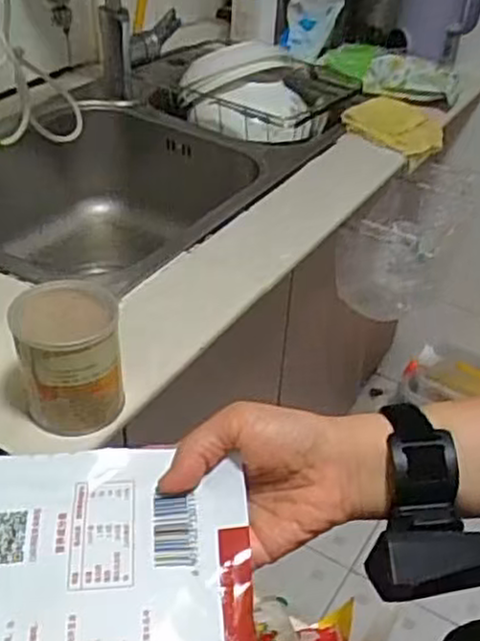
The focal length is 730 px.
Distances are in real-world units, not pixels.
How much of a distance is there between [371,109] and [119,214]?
45.2cm

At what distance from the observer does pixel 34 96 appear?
121.7 cm

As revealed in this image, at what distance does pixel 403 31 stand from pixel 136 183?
54.3 cm

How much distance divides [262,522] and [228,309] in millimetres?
417

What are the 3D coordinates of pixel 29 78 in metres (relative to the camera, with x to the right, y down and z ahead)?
(-0.327, -0.374, 1.185)

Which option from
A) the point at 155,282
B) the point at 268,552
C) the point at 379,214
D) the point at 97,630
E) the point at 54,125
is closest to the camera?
the point at 97,630

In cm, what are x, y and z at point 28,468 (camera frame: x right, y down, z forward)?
(-11.3, 7.9, 38.9)

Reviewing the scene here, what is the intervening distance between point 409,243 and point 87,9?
0.59m

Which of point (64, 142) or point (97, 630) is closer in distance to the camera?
point (97, 630)

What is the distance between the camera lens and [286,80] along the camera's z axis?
1240 millimetres

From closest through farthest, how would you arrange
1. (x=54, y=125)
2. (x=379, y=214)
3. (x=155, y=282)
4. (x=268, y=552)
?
(x=268, y=552), (x=155, y=282), (x=54, y=125), (x=379, y=214)

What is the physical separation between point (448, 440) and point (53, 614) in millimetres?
221

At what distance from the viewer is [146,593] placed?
34.1 cm

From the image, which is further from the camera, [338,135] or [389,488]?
[338,135]

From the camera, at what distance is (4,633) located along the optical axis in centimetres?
32.6

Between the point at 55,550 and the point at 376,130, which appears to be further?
the point at 376,130

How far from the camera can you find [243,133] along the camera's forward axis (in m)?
1.18

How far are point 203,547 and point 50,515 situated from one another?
0.08m

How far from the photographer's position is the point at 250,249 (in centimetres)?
89.5

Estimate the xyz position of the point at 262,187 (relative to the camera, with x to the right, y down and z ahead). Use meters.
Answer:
(0.032, -0.179, 1.010)

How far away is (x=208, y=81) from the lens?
46.47 inches

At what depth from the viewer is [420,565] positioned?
36.8 centimetres

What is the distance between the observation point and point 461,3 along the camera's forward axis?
1319 mm
